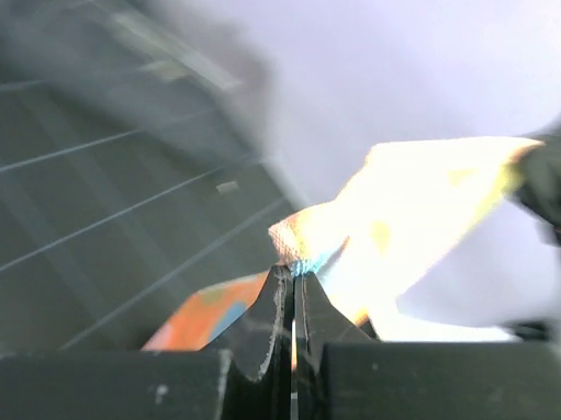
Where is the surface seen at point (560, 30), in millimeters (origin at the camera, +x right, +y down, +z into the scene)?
(414, -267, 618)

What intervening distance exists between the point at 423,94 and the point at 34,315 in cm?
66.9

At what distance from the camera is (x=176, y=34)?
0.87 metres

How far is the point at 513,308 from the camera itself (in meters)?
0.80

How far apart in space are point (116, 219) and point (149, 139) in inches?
6.45

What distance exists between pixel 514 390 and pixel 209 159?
0.75 m

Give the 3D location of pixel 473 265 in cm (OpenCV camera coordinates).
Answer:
(37.2, 10.8, 80.6)

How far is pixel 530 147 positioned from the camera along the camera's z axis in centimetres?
27.0

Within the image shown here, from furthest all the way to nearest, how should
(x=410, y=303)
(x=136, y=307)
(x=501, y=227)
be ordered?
(x=410, y=303), (x=501, y=227), (x=136, y=307)

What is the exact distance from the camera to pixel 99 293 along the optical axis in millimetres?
524

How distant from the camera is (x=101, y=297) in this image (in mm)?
523

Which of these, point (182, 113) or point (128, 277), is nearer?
point (128, 277)

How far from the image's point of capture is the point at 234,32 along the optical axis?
85.6 centimetres

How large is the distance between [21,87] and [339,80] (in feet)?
1.70

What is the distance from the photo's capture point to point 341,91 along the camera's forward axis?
827 mm

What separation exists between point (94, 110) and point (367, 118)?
473mm

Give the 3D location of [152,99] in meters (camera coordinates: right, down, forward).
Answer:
(-0.216, -0.186, 0.741)

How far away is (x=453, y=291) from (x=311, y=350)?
860 mm

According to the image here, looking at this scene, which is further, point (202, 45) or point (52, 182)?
point (202, 45)

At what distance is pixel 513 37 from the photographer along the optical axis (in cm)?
65.2

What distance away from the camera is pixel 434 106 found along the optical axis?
75.3 centimetres

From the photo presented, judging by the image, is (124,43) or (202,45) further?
(202,45)

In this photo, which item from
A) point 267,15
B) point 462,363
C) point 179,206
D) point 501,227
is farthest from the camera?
point 267,15
